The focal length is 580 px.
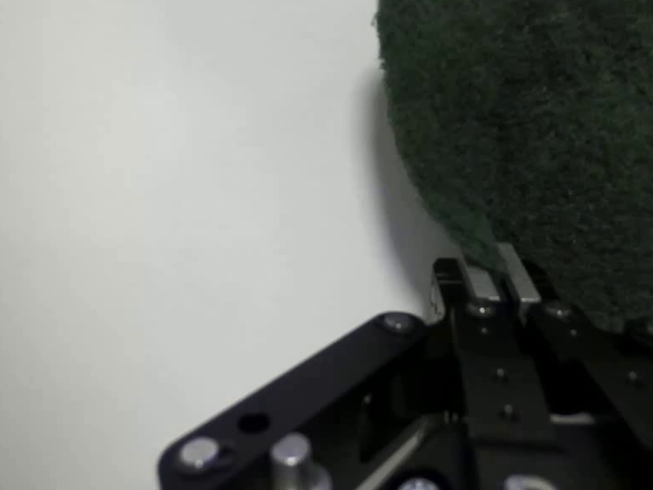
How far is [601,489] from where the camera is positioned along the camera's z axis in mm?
81

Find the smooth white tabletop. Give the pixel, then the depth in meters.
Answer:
(74, 176), 0.188 meters

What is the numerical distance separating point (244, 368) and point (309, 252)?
0.05m

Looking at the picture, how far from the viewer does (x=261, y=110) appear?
0.568ft

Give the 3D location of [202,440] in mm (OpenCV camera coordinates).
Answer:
(-19, 30, 89)

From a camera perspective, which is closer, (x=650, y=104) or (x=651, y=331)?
(x=651, y=331)

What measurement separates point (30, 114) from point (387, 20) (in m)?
0.12

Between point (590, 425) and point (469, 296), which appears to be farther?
point (469, 296)

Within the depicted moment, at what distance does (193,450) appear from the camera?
0.288 feet

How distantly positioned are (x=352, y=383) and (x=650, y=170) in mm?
110

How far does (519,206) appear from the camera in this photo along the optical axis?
0.17m

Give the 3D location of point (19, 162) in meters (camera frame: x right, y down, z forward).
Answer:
(-0.100, -0.027, 0.192)

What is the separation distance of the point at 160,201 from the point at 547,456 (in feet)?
0.47

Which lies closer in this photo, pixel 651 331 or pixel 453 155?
pixel 651 331

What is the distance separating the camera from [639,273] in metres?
0.16

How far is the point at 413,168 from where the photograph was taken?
162 millimetres

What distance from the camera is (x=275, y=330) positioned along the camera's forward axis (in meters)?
0.19

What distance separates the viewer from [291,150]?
0.17 meters
